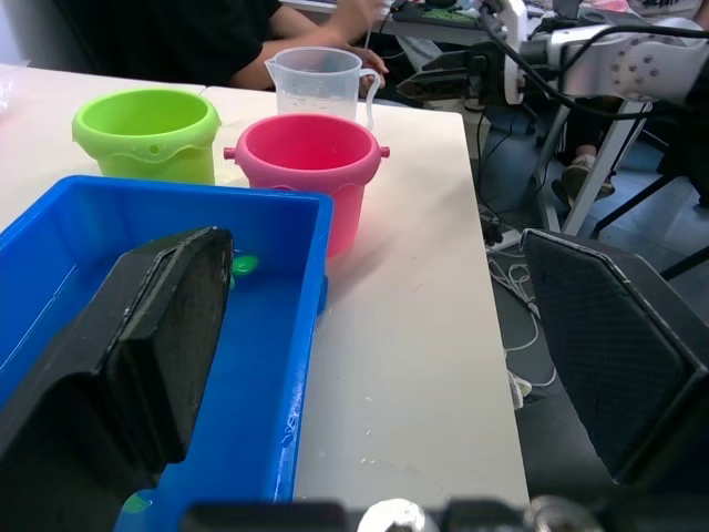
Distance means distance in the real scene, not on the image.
How far apart, point to point, are pixel <175, 279> and pixel <396, 313>? Tell me briefly.
28 cm
Let me know the depth of pixel <271, 492>. Tell me briefly.
Somewhere near 16 cm.
please estimate depth for pixel <175, 279>
Tell me briefly.
Depth: 7 cm.
